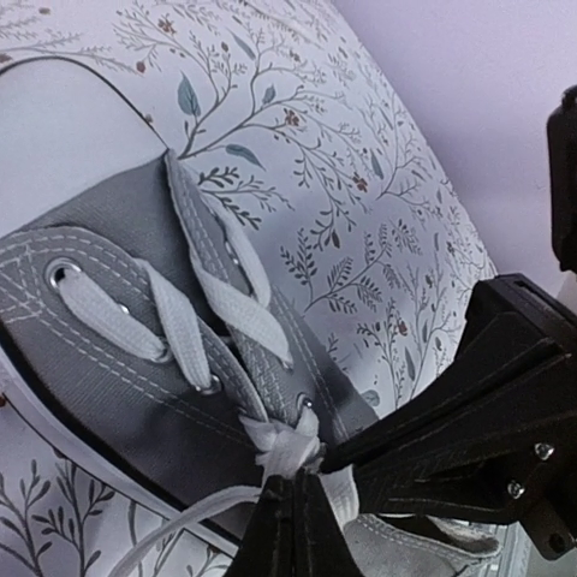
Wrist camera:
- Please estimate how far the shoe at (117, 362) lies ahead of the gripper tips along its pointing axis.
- 1.6 centimeters
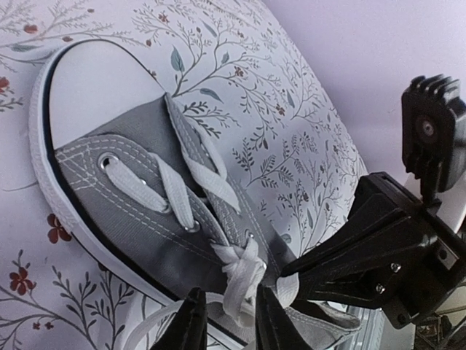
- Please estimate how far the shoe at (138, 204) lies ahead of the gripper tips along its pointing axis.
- 2.6 centimeters
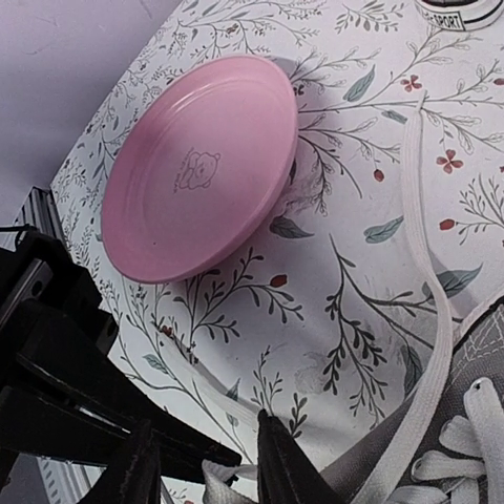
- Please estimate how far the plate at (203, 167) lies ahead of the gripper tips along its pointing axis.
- 21.6 centimeters
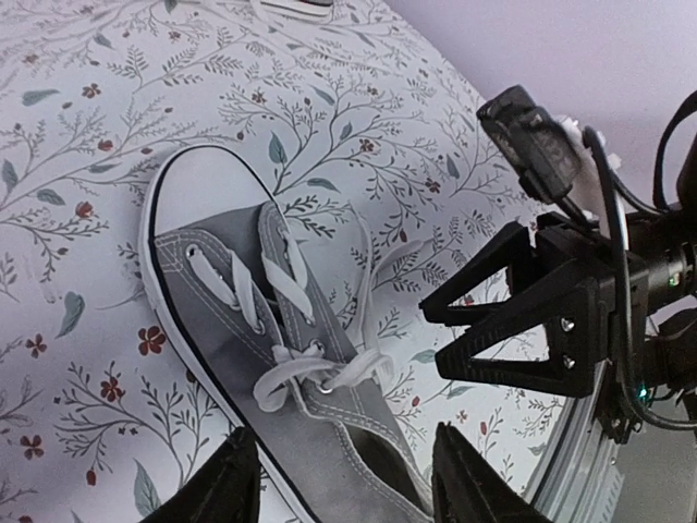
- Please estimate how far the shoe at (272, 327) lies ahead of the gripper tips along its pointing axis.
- 7.2 centimeters
